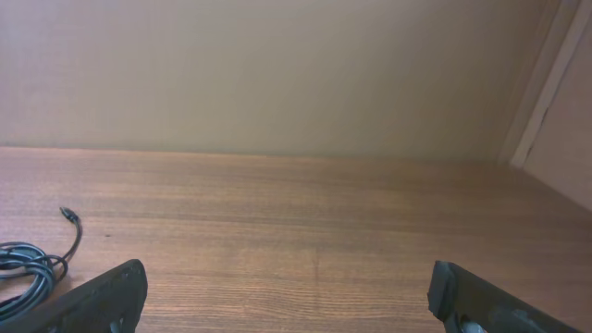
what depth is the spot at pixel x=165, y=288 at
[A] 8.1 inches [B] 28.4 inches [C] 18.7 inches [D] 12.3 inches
D

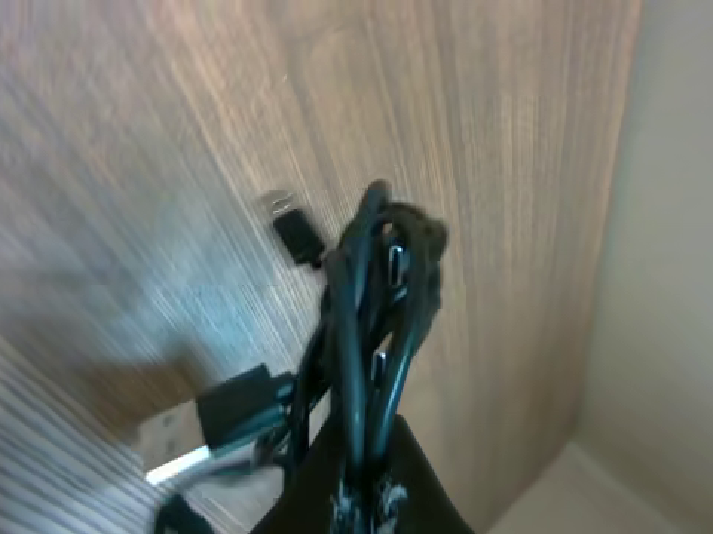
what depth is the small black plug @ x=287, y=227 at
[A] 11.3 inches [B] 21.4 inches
A

